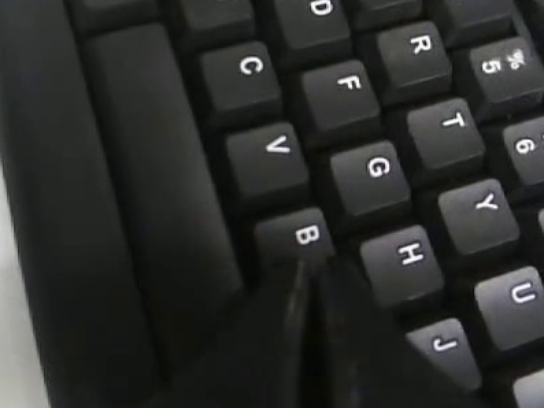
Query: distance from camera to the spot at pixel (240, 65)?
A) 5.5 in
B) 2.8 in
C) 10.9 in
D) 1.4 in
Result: A) 5.5 in
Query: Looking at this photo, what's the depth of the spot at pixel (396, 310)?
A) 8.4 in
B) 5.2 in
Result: B) 5.2 in
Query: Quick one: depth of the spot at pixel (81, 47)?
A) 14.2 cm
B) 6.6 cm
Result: A) 14.2 cm
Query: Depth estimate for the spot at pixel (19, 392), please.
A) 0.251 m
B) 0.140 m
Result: B) 0.140 m
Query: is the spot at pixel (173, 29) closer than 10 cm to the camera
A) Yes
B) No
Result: B) No
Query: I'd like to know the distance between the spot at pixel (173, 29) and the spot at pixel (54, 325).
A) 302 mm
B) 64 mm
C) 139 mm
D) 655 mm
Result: B) 64 mm
